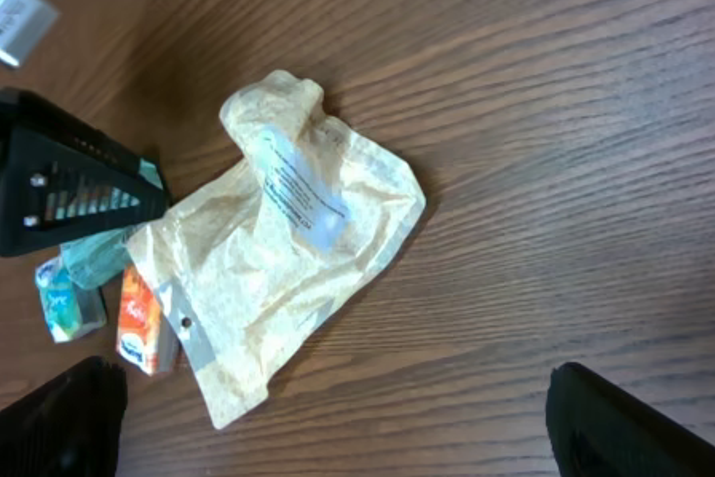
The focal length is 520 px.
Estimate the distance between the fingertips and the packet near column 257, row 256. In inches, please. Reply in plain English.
Measured from the fingertips, the packet near column 257, row 256 is 8.9 inches away.

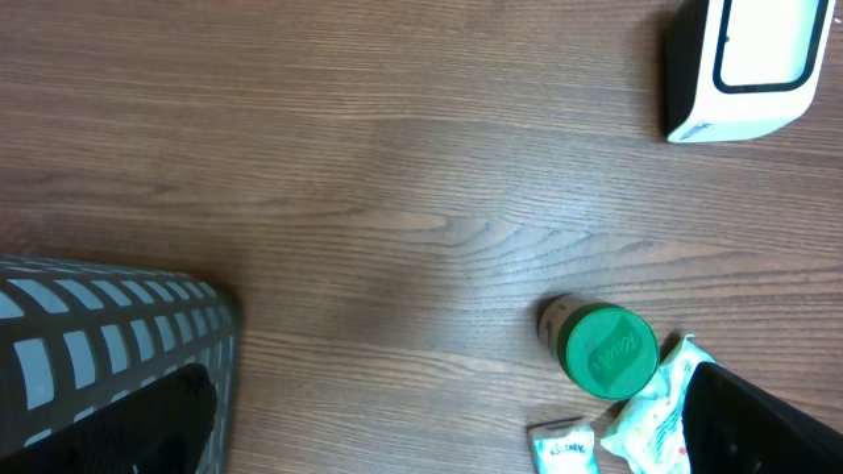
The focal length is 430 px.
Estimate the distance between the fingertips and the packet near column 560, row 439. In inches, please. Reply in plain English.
Measured from the fingertips, the packet near column 560, row 439 is 12.3 inches away.

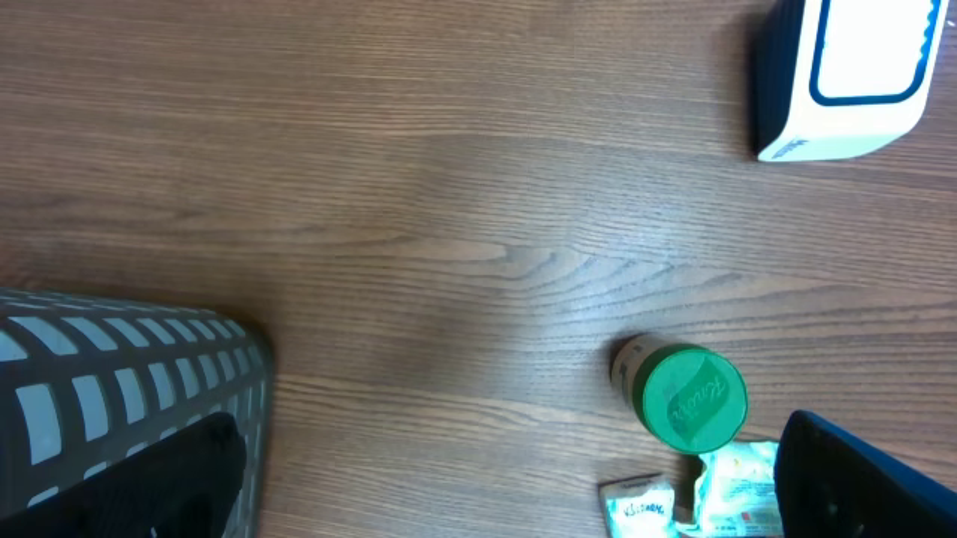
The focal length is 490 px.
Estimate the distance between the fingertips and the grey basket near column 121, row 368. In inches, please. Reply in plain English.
Measured from the fingertips, the grey basket near column 121, row 368 is 7.2 inches away.

